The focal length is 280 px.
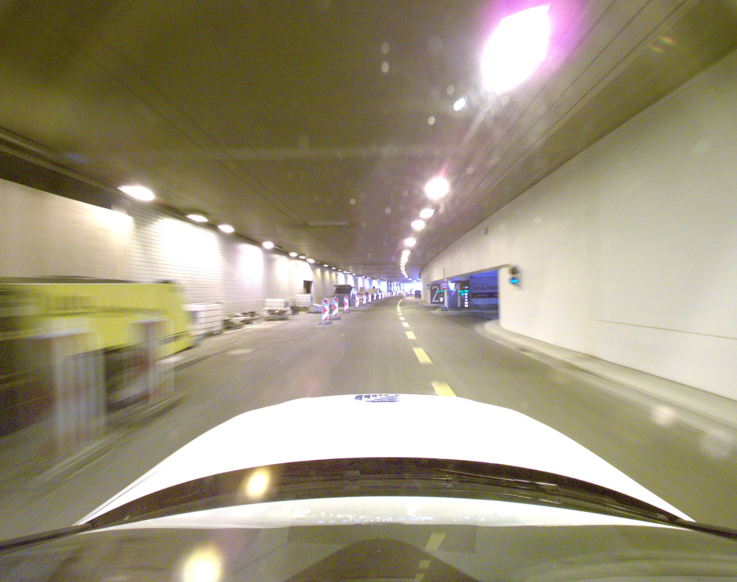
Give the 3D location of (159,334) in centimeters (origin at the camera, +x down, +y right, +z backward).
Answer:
(58, -277, -357)

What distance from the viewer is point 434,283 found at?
96.9ft

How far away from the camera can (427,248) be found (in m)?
18.9

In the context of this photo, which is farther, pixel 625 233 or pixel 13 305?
pixel 625 233

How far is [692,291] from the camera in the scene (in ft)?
12.8

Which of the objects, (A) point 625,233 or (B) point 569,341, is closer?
(A) point 625,233

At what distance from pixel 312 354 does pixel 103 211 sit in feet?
22.0

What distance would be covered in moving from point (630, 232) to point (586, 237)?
1026mm

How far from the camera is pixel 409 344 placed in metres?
8.01

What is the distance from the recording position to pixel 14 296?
2.80 meters

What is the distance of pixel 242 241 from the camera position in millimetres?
14538

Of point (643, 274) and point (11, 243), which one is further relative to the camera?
point (11, 243)

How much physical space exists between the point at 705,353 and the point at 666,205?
217 cm

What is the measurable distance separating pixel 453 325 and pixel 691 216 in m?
8.67

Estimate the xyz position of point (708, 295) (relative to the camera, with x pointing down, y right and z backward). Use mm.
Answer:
(82, 4523, -3720)

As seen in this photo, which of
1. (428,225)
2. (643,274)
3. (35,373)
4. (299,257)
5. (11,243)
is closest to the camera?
(35,373)

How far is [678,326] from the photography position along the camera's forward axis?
4109 millimetres

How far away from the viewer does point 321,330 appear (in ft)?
36.1

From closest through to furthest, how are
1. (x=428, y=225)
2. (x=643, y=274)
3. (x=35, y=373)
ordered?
(x=35, y=373) → (x=643, y=274) → (x=428, y=225)

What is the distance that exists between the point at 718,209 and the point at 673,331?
1.75 metres

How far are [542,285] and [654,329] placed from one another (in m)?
3.18

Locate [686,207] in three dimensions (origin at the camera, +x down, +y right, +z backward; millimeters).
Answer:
(-1158, 4476, -3947)

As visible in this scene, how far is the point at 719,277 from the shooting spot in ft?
11.8
